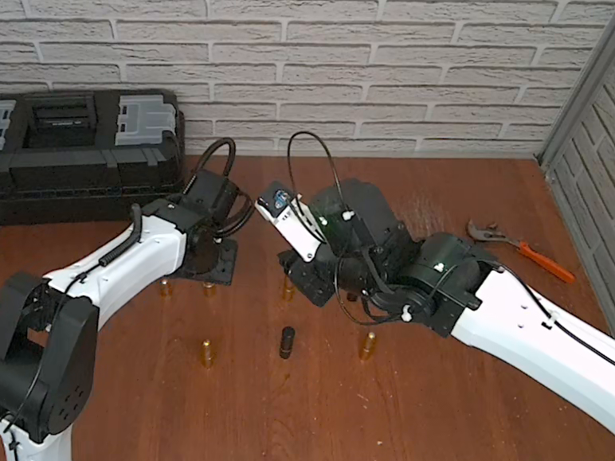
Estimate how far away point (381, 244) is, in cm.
53.5
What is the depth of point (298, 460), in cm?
84.4
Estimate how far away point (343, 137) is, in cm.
124.2
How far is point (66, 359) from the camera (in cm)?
49.4
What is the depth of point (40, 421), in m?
0.502
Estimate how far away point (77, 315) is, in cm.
50.0
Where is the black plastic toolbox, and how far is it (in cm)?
(70, 154), 98.3 cm
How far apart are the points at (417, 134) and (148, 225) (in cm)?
76.7
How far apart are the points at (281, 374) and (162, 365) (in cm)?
19.3
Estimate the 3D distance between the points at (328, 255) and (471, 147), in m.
0.779
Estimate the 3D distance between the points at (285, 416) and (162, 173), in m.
0.451
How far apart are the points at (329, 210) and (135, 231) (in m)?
0.218
